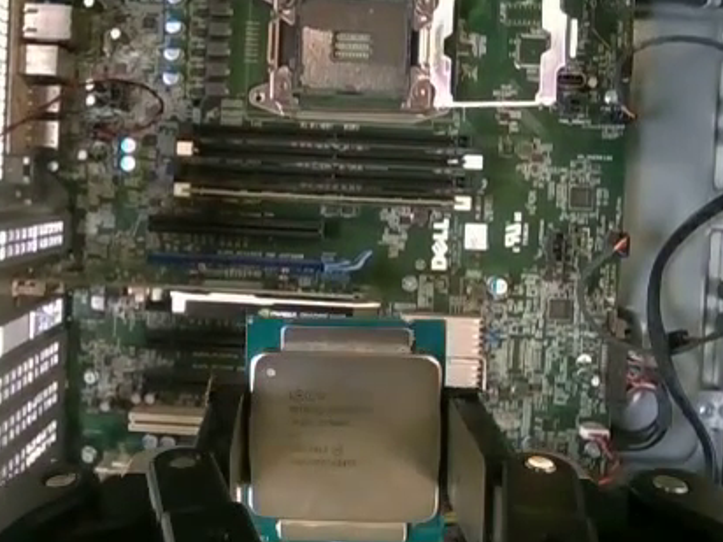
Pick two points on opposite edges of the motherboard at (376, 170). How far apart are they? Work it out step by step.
Actual size ≈ 29.3 cm
Edge pixels: (60, 167), (623, 173)
Apparent size = √((623 − 60)² + (173 − 167)²) = 563 px
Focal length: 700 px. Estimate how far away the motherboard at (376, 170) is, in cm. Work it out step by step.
Depth = focal length × actual size ÷ apparent size = 700 × 29.3 ÷ 563 = 36.4 cm
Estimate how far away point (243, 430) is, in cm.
15.5
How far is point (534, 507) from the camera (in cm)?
9.7
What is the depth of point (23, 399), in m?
0.316
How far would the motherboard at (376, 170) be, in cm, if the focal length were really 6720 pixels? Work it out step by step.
Depth = focal length × actual size ÷ apparent size = 6720 × 29.3 ÷ 563 = 349.7 cm
